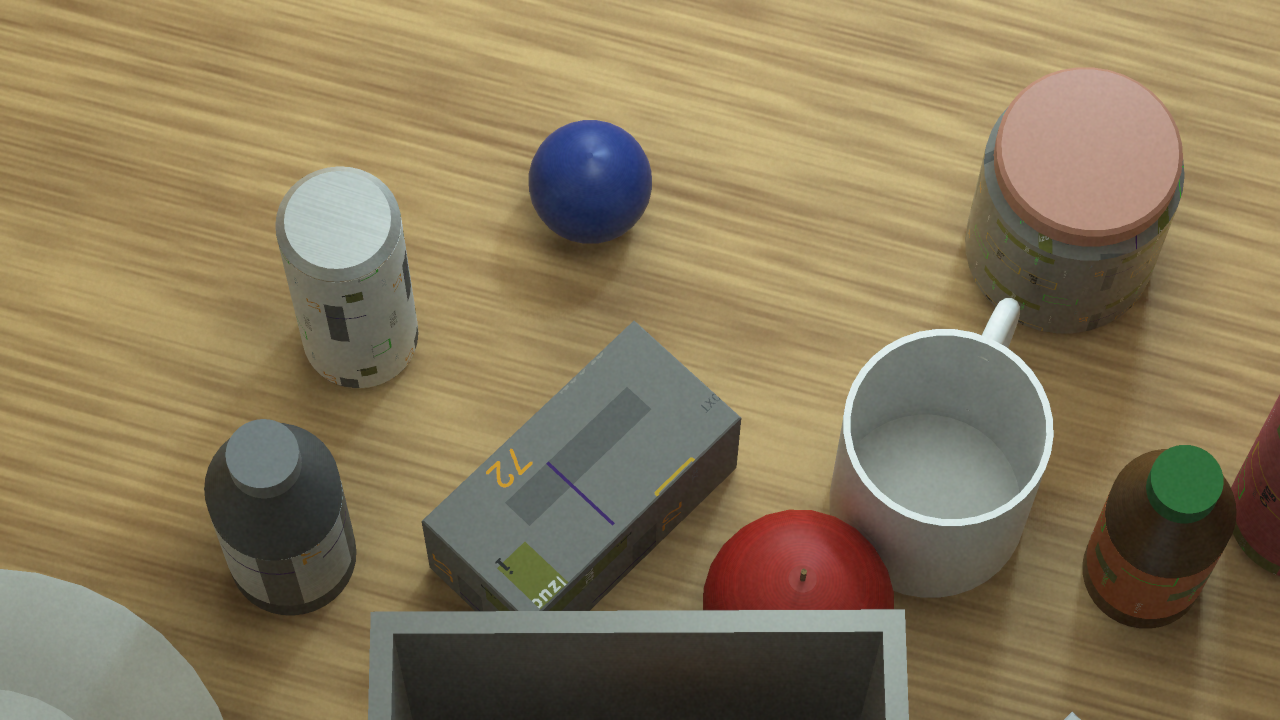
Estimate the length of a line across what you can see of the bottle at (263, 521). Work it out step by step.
Physical size ~ 5.6 cm
Opposite edges: (217, 534), (345, 499)
Size in pixels = sqrt((345 - 217)**2 + (534 - 499)**2) = 133 px
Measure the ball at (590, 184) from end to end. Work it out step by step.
Physical size ~ 5.6 cm
Opposite edges: (590, 120), (590, 243)
Size in pixels = 243 - 120 = 123 px
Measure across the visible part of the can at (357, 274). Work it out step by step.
Physical size ~ 5.1 cm
Opposite edges: (290, 291), (407, 263)
Size in pixels = sqrt((407 - 290)**2 + (291 - 263)**2) = 120 px
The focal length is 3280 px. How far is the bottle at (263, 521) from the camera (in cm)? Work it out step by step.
Depth = focal length * physical size / size in pixels = 3280 * 5.6 / 133 = 138.1 cm
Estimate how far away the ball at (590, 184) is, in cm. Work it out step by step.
Depth = focal length * physical size / size in pixels = 3280 * 5.6 / 123 = 149.3 cm
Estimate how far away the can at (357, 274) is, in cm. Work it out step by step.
Depth = focal length * physical size / size in pixels = 3280 * 5.1 / 120 = 139.4 cm
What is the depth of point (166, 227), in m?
1.523
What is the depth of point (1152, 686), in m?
1.445
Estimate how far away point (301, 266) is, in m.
1.374
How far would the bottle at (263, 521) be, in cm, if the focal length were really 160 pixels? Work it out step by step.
Depth = focal length * physical size / size in pixels = 160 * 5.6 / 133 = 6.7 cm
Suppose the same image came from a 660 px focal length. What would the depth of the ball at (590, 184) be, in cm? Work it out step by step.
Depth = focal length * physical size / size in pixels = 660 * 5.6 / 123 = 30.0 cm
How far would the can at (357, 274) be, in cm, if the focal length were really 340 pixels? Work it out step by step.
Depth = focal length * physical size / size in pixels = 340 * 5.1 / 120 = 14.4 cm
